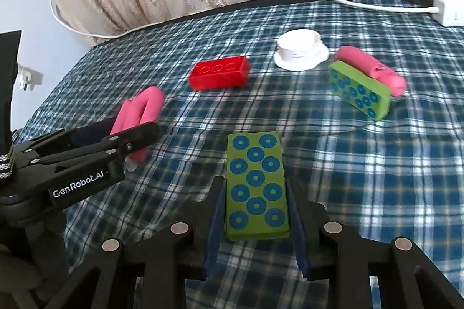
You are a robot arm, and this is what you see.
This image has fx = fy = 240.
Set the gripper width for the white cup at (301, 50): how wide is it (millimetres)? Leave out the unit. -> 50
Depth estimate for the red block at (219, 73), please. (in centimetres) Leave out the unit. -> 25.1
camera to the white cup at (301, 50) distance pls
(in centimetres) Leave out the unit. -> 24.5
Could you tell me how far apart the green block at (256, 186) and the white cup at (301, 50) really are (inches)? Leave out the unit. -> 7.0
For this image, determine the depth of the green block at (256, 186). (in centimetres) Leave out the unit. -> 11.5
